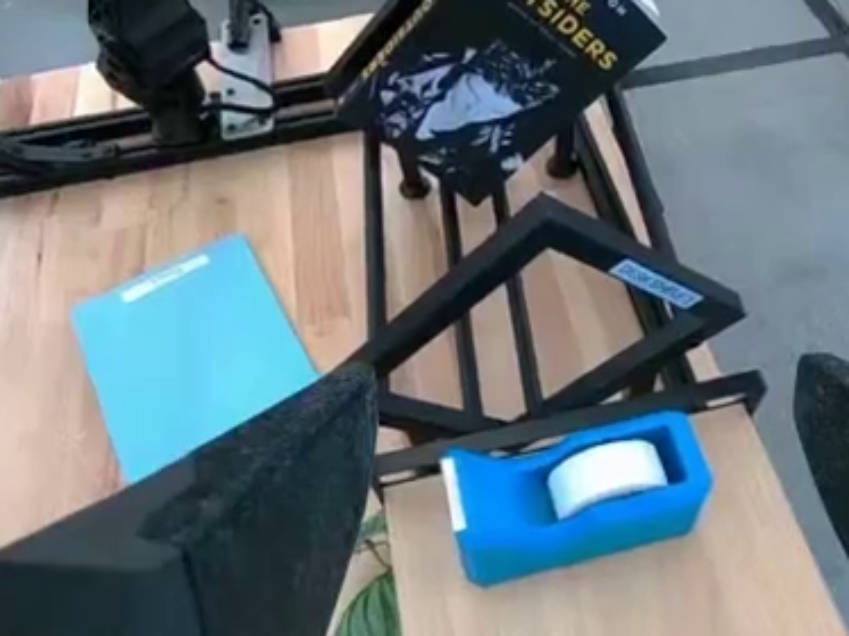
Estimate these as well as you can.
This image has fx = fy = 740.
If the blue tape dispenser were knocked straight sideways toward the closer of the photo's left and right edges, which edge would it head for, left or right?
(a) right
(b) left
a
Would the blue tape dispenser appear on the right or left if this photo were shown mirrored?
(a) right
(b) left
b
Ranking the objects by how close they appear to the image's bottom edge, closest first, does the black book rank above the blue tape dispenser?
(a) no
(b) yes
a
